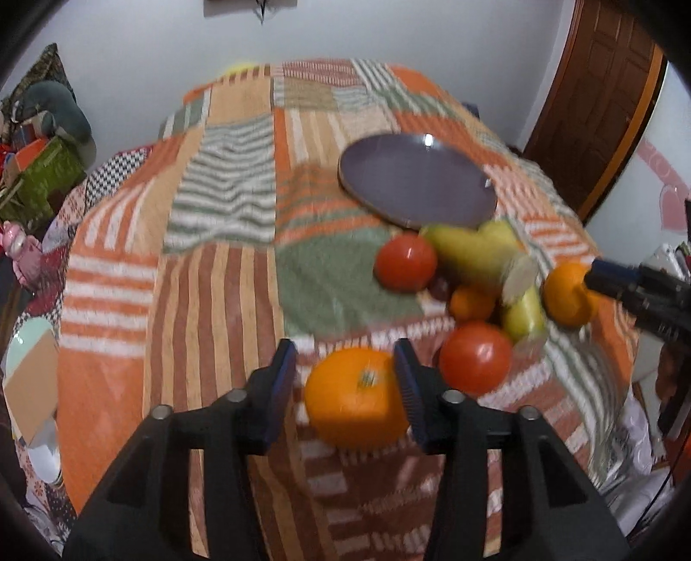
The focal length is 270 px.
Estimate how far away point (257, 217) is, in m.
0.252
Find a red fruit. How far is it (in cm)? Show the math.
Position in the image: (406, 263)
Opposite edges: (389, 289), (423, 238)
Apparent size = sqrt((423 - 389)**2 + (289 - 238)**2) = 61 px
True size ~ 4.7 cm
Distance = focal length * true size / apparent size = 270 * 4.7 / 61 = 20.8 cm
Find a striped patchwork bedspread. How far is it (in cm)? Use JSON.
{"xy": [219, 240], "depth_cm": 22.2}
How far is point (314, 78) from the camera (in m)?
0.437
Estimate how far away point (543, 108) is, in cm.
130.2
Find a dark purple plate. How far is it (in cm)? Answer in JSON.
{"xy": [413, 180], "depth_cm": 30.0}
